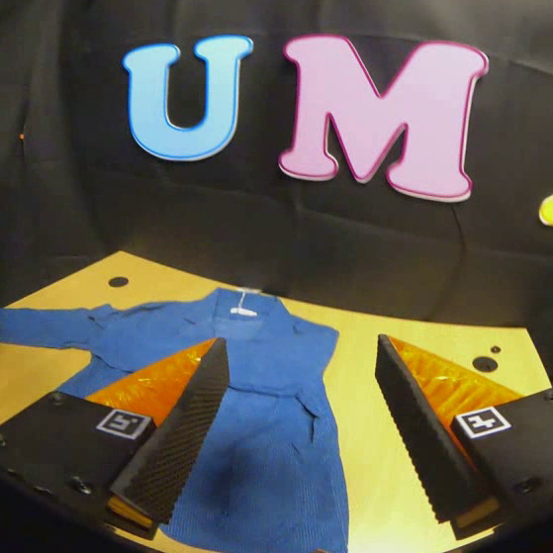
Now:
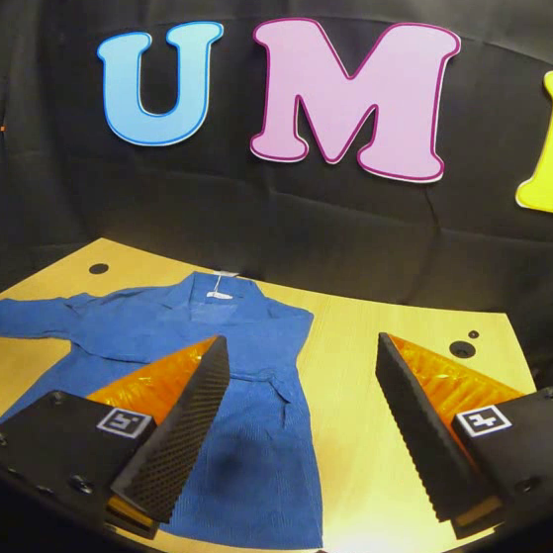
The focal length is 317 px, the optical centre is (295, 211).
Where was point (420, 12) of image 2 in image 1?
[448, 30]
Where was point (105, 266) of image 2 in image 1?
[125, 279]
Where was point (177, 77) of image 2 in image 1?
[205, 91]
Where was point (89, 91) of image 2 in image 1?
[114, 102]
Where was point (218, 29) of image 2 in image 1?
[247, 43]
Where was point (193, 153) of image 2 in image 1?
[220, 169]
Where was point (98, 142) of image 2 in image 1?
[122, 155]
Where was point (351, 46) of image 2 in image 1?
[381, 65]
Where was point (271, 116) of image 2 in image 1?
[301, 133]
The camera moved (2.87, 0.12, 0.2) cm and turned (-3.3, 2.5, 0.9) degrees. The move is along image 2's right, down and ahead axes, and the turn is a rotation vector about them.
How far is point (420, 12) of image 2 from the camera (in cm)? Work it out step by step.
Same point in image 1: (448, 30)
Lens distortion: too large to triangulate
Depth: about 41.4 cm
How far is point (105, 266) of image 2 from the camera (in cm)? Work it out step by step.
Same point in image 1: (125, 279)
Lens distortion: too large to triangulate
Depth: about 70.9 cm
